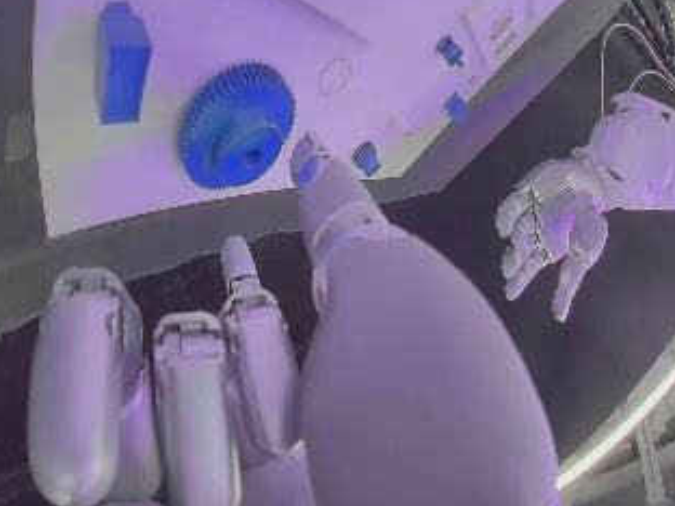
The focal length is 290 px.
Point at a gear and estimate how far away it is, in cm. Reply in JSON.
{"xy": [236, 122], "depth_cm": 11.8}
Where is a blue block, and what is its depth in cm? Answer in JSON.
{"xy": [124, 63], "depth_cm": 5.8}
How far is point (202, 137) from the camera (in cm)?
11.8
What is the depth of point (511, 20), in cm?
18.4
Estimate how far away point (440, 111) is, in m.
0.295
